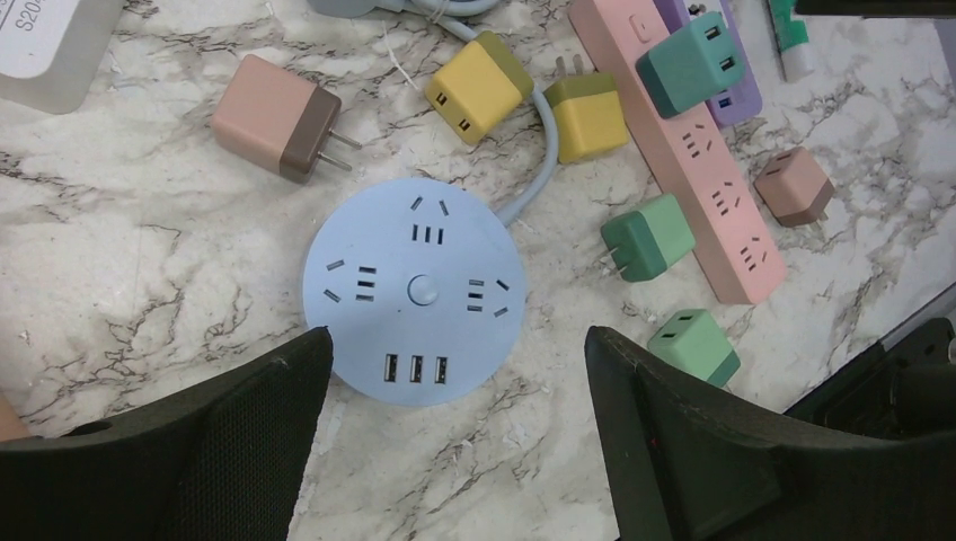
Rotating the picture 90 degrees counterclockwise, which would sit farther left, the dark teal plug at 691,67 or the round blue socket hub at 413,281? the dark teal plug
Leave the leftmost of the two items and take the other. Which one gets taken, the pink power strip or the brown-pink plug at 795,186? the brown-pink plug
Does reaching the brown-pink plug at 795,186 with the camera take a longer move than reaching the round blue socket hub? yes
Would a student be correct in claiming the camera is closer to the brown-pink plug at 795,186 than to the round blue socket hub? no
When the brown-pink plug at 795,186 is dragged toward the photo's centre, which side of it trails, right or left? right
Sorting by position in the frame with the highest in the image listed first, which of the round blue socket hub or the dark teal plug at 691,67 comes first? the dark teal plug
